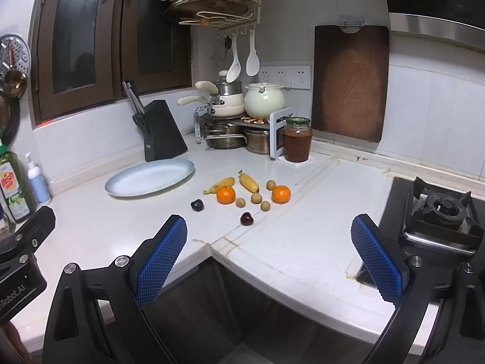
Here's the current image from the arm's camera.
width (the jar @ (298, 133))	91 mm
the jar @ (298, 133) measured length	154 mm
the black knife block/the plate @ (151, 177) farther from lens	The black knife block
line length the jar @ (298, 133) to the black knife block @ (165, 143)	494 mm
